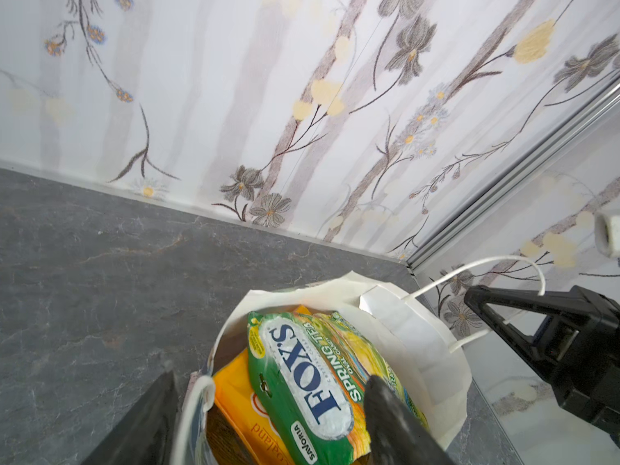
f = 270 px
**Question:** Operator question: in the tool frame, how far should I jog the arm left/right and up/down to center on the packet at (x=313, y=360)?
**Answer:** The gripper should go 1.3 in to the right and 3.4 in down.

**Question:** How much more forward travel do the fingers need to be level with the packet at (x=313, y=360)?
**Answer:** About 3.2 in along the axis.

